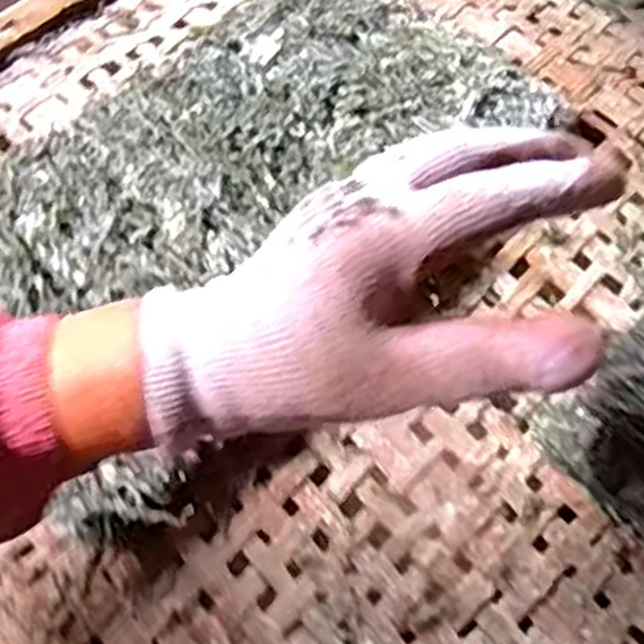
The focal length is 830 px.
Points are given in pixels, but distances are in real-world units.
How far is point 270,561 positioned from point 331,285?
206 millimetres

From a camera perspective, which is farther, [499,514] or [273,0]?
[273,0]

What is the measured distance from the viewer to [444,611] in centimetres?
42.9

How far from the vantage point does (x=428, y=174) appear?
0.895 feet

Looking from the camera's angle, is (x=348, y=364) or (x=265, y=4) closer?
(x=348, y=364)

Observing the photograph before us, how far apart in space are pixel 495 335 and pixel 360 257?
45 millimetres

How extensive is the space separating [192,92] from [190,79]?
0.012 m

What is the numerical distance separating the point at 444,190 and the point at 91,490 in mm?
232

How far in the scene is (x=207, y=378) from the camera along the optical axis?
0.895 feet

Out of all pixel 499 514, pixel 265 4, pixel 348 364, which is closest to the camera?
pixel 348 364

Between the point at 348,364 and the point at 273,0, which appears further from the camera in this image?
the point at 273,0

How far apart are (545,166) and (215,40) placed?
1.092 feet

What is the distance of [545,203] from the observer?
0.264 metres

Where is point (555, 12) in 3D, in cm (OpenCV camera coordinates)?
(16.8, -22.6, 60.2)

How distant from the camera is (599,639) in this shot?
42.9 cm

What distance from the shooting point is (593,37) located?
0.593 m

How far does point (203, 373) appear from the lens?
272 mm

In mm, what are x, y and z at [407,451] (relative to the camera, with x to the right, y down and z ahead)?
(40, 60, 452)

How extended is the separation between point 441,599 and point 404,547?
0.085ft

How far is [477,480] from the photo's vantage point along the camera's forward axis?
45.0 centimetres

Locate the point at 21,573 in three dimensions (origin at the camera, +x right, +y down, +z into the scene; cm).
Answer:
(-14.2, 11.5, 40.8)

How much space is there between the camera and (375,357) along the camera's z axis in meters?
0.264

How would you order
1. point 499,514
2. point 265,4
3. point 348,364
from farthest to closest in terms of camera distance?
point 265,4 > point 499,514 > point 348,364
